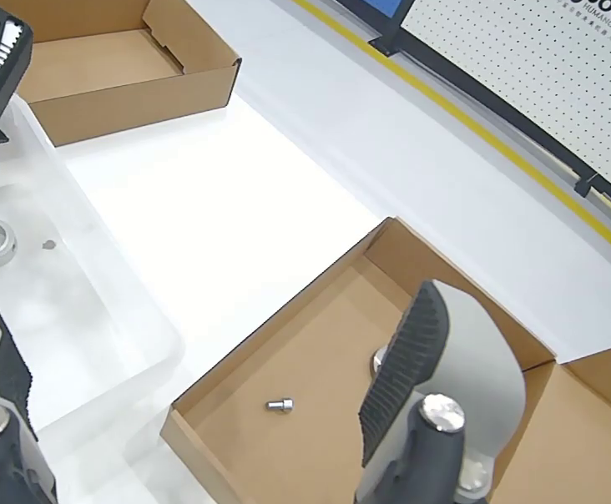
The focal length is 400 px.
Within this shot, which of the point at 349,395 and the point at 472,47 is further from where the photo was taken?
the point at 472,47

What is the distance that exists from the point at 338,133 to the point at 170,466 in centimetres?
131.5

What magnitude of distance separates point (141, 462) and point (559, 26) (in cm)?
178.5

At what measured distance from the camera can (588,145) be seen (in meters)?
1.630

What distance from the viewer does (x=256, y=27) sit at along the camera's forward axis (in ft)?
5.574

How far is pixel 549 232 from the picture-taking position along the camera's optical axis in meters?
1.517

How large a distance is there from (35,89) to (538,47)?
1.659 metres

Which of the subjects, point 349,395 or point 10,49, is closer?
point 10,49

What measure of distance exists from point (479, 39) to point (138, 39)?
56.91 inches

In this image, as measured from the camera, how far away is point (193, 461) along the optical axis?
271 mm

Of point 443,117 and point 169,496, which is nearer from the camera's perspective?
point 169,496

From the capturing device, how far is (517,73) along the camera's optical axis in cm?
162.0

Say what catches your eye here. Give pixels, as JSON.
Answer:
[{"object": "bin", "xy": [134, 319]}]

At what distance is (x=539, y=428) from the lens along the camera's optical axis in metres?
0.351

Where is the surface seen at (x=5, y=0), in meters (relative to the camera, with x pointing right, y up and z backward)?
(-0.373, 0.320, -0.434)

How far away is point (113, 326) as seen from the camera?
32.9 centimetres

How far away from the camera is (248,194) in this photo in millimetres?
479

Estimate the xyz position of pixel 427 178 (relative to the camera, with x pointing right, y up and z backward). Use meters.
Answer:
(0.403, 0.244, -1.467)
